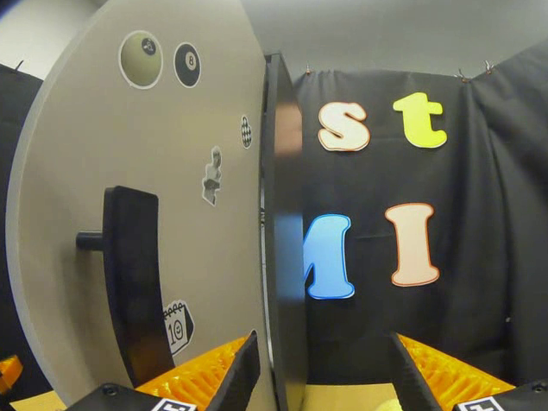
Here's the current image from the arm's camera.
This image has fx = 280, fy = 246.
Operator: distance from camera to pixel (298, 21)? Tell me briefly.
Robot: Somewhere near 110.7 cm.
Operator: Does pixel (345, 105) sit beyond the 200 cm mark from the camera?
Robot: No
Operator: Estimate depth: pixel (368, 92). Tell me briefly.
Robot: 95.3 cm.
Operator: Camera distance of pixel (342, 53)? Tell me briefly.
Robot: The camera is 101.4 cm from pixel (342, 53).
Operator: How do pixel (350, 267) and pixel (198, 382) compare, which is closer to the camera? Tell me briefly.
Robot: Going with pixel (198, 382).
